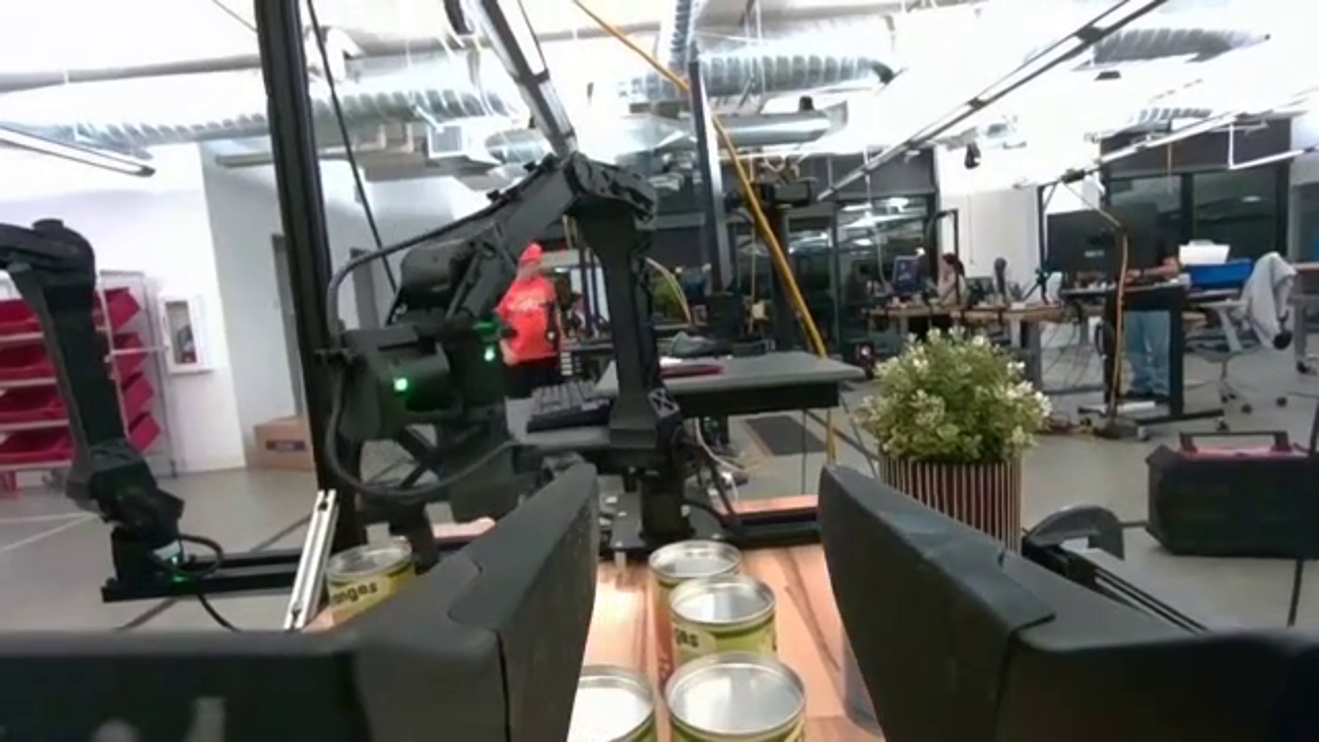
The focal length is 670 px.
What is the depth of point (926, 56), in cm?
418.3
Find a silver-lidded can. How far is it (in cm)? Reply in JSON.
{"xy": [722, 606], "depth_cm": 41.7}
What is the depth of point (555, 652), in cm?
7.6
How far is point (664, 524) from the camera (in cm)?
76.0
